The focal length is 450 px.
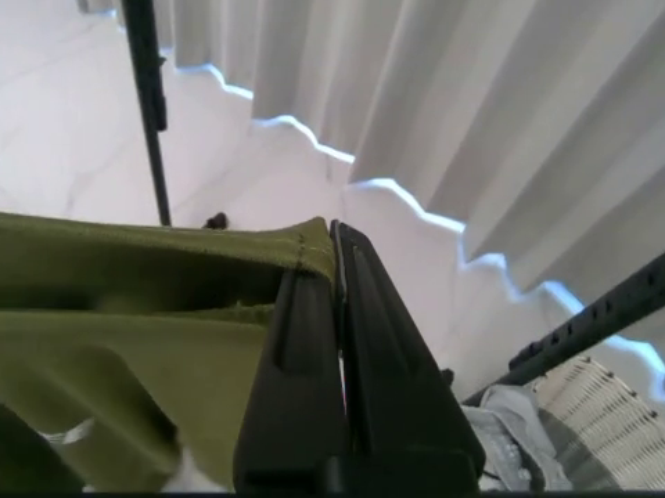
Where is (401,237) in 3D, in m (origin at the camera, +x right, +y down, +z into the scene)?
(0.200, -0.035, 1.377)

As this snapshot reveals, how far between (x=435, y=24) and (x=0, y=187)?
1233mm

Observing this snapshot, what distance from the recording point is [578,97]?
0.985m

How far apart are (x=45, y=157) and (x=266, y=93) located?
71.7 centimetres

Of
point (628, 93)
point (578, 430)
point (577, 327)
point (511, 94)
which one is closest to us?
point (577, 327)

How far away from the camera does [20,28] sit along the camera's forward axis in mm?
1582

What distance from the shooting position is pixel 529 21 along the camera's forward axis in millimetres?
964

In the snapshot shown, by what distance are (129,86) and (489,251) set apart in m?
1.303

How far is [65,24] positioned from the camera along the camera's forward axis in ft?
5.396

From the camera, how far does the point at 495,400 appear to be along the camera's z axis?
2.078ft

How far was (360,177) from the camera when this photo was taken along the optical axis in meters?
1.446

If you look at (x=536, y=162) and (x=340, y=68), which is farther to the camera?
(x=340, y=68)

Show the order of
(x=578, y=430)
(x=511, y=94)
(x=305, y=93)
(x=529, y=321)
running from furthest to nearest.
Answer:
(x=305, y=93), (x=529, y=321), (x=511, y=94), (x=578, y=430)

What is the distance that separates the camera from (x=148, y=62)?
691 mm

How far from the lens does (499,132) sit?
45.50 inches

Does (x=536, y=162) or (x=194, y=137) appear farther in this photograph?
(x=194, y=137)

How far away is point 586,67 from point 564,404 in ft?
2.167

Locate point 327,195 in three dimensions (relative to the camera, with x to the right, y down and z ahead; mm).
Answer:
(-20, -166, 1410)

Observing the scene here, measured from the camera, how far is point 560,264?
3.989 ft

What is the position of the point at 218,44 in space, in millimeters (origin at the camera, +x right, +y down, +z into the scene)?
(-410, -728, 1566)

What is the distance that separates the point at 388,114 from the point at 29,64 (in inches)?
50.07

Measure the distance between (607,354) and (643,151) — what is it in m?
0.588

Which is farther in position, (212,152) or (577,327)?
(212,152)
